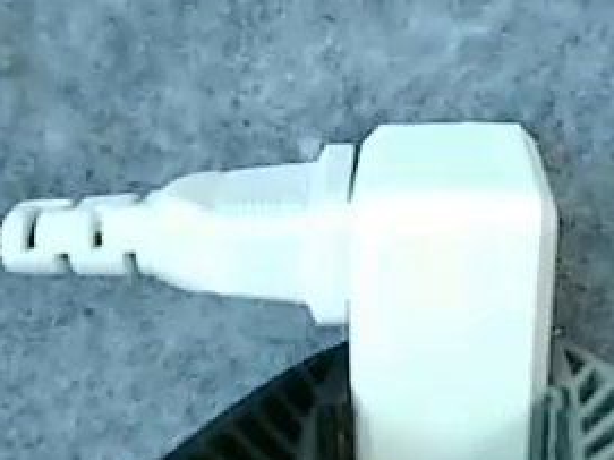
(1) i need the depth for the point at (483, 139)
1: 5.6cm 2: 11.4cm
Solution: 2
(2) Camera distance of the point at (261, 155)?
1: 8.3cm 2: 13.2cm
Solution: 2
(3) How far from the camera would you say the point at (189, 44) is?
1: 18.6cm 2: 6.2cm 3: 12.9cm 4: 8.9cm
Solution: 3
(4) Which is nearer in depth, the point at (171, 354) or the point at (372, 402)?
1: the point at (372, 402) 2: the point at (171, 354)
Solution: 1
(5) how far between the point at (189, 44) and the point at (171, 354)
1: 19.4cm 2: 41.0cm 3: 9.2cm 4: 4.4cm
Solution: 4
